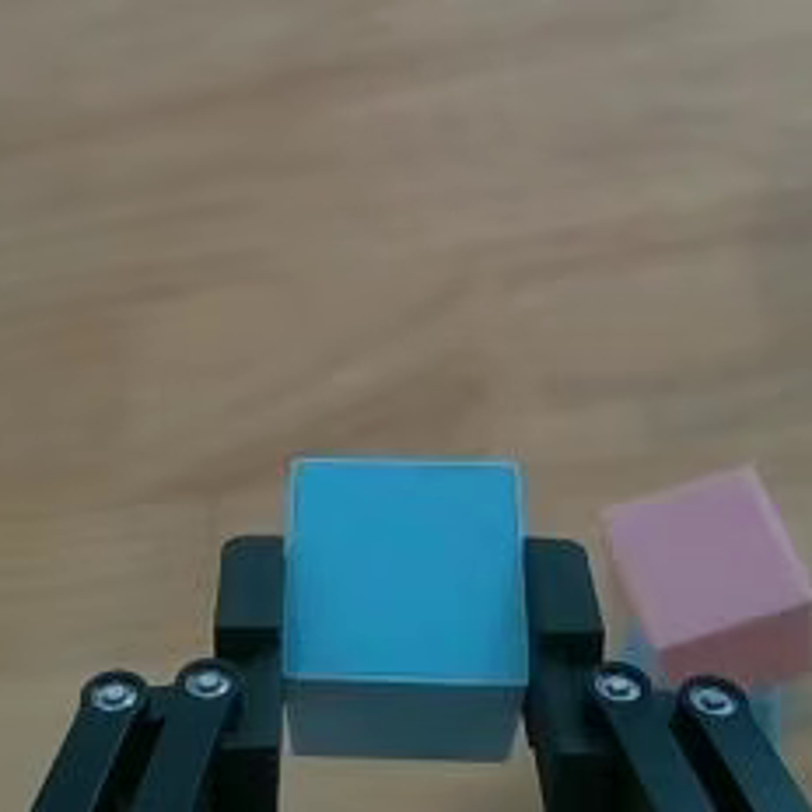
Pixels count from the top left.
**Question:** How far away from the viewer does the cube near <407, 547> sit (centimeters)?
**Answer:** 17.0 centimeters

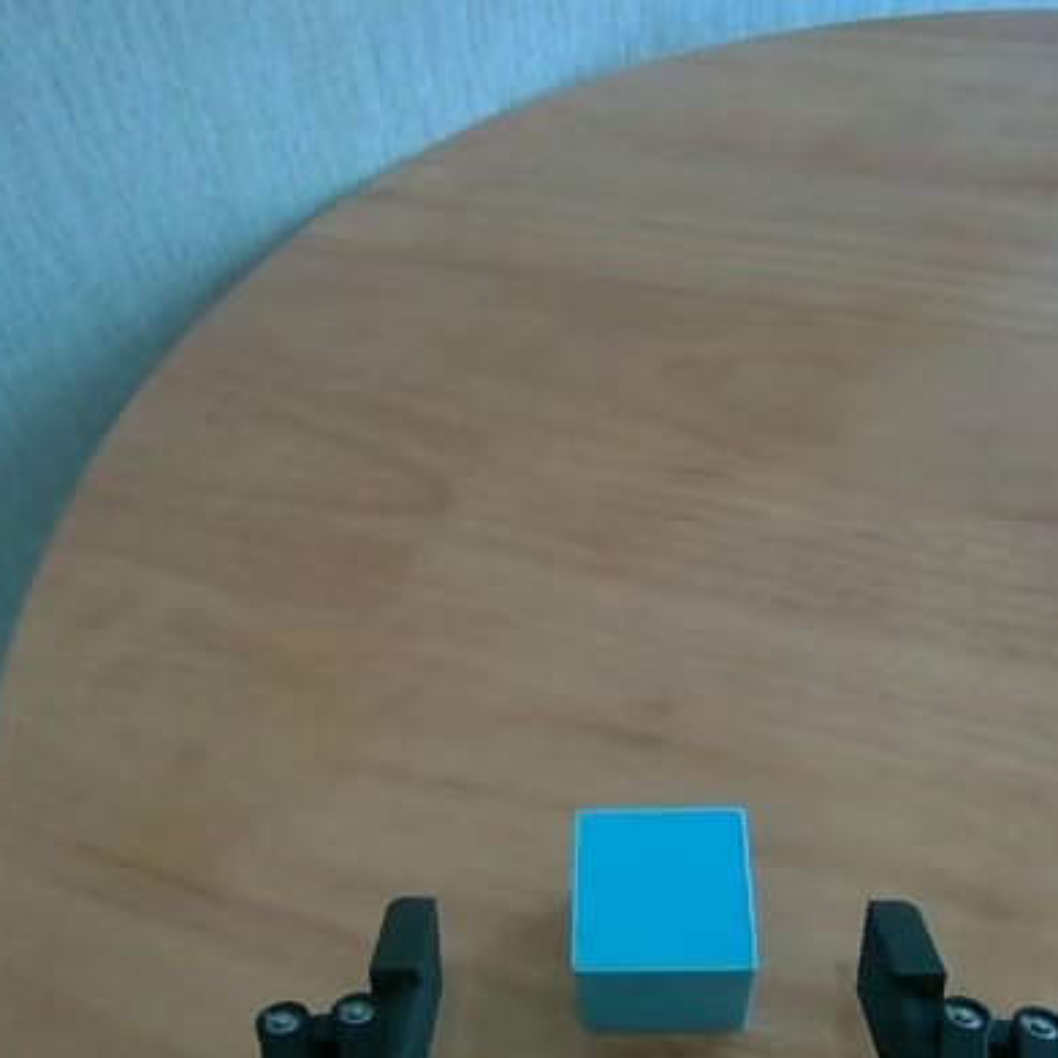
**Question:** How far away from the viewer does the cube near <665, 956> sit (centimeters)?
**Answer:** 17.3 centimeters

